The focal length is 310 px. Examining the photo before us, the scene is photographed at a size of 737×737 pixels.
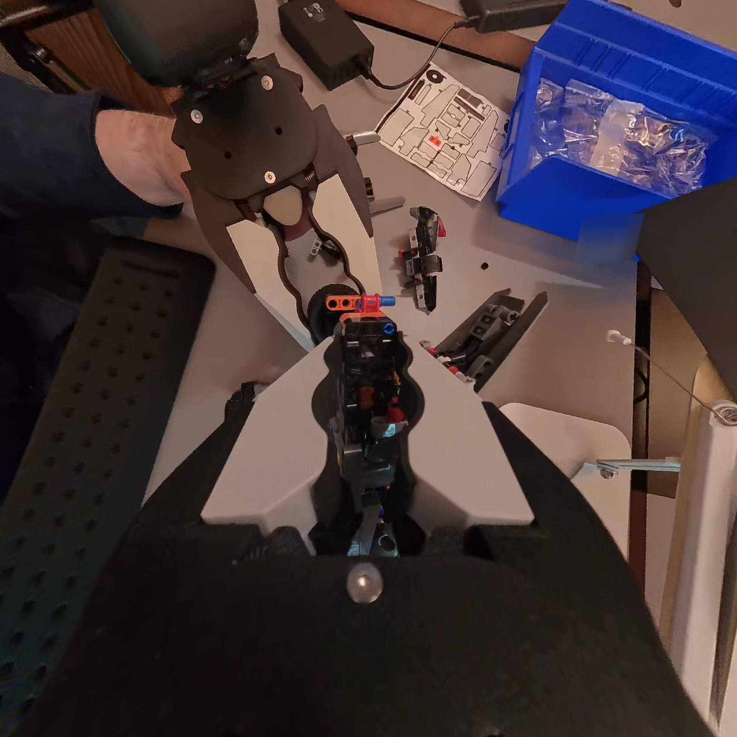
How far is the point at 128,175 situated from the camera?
24.4cm

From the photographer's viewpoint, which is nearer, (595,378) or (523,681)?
(523,681)

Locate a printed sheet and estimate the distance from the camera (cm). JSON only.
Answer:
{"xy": [446, 131], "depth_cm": 39.9}

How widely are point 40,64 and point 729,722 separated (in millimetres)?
686

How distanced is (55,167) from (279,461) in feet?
1.083

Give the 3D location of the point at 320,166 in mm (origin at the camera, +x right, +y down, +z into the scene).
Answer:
(-28, -118, 180)

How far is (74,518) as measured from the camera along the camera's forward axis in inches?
10.21

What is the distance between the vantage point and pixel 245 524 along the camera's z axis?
62 mm

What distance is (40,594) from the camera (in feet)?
0.811

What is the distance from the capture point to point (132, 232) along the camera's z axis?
0.384 meters

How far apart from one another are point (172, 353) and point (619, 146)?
58.3 centimetres

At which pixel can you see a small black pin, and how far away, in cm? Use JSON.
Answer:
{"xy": [484, 265], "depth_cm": 37.0}

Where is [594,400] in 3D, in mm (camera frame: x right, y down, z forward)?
(264, 37, 362)

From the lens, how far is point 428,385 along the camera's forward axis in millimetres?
101

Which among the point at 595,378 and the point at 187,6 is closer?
the point at 187,6

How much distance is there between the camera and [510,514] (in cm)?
6.3

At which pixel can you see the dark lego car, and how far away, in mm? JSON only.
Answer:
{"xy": [369, 382], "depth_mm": 140}

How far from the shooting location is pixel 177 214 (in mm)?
312

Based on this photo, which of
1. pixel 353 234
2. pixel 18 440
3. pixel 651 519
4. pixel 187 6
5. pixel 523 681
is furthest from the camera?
pixel 651 519

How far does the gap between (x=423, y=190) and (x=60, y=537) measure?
1.635ft

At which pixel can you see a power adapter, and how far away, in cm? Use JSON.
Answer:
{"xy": [327, 43], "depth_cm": 36.6}

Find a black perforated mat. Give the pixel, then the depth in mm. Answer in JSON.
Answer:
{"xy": [99, 399], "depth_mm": 277}
